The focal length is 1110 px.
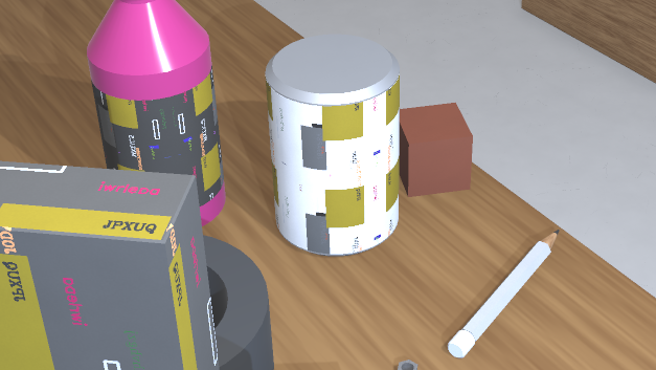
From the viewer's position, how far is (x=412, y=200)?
2.261ft

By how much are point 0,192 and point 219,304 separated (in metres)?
0.207

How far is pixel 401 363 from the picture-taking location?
56.9cm

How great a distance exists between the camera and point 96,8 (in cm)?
91.6

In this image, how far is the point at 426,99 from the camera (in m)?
1.959

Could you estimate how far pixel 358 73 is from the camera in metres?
0.599

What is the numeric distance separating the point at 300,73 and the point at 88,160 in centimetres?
20.2

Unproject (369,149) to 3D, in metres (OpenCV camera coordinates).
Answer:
(0.023, -0.019, 0.605)

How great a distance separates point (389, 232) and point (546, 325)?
109 millimetres

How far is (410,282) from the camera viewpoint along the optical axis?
0.627 metres

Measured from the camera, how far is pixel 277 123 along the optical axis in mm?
608

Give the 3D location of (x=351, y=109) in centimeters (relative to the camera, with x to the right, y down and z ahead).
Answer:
(1.2, -4.0, 58.5)

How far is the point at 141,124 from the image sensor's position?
0.621m

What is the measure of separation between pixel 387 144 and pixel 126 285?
0.865ft
